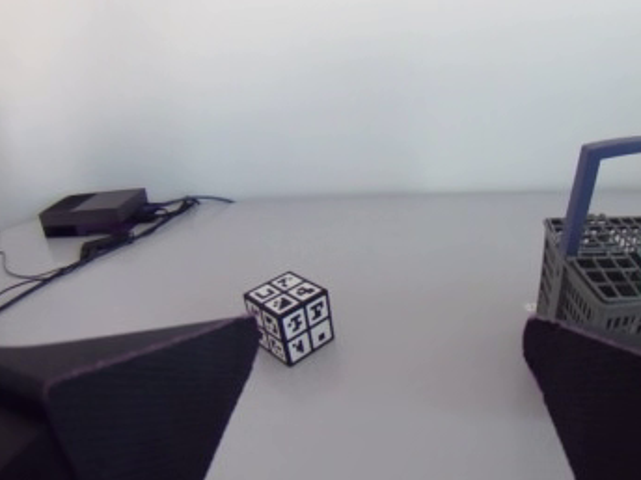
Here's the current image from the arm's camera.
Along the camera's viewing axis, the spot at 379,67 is 705 mm out.
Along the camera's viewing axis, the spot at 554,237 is 316 mm out.
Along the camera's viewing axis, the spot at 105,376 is 54 mm out.
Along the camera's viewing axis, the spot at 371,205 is 760 mm out.
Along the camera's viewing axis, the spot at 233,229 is 725 mm out.
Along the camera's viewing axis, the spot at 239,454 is 303 mm out.
